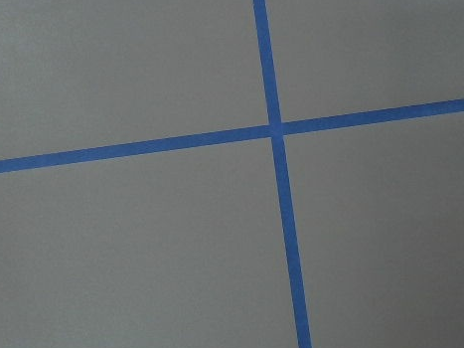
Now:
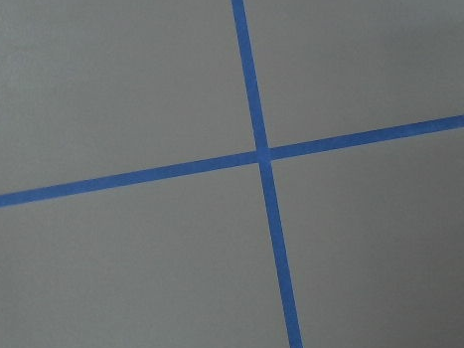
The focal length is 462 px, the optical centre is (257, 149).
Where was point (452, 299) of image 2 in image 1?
[461, 282]
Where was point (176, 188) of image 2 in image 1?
[186, 160]
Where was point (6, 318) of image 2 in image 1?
[9, 285]
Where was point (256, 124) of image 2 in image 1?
[270, 98]
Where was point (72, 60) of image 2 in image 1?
[82, 24]
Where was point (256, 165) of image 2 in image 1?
[269, 139]
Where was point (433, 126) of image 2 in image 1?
[450, 107]
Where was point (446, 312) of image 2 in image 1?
[455, 294]
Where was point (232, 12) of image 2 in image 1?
out of view
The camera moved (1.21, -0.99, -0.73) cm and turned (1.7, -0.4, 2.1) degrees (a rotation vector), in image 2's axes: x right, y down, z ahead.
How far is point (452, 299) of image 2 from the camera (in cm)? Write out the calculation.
Match in image 1: (461, 282)
Lens distortion: small
Corrected for the turn = (461, 282) rotated by (-1.7, 0.4, -2.1) degrees = (472, 290)
Shift in x = 472 - 452 = 20 px
Pixels from centre = 472 - 257 = 215 px
Depth = (focal length * move right - pixels from centre * move ahead) / shift = (462 * 1.21 - 215 * (-0.73)) / 20 = (559.02 - (-156.95)) / 20 = 715.97 / 20 = 35.8 cm
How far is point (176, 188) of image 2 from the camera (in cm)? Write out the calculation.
Match in image 1: (186, 160)
Lens distortion: small
Corrected for the turn = (186, 160) rotated by (-1.7, 0.4, -2.1) degrees = (190, 176)
Shift in x = 190 - 176 = 14 px
Pixels from centre = 190 - 257 = -67 px
Depth = (focal length * move right - pixels from centre * move ahead) / shift = (462 * 1.21 - (-67) * (-0.73)) / 14 = (559.02 - 48.91) / 14 = 510.11 / 14 = 36.4 cm
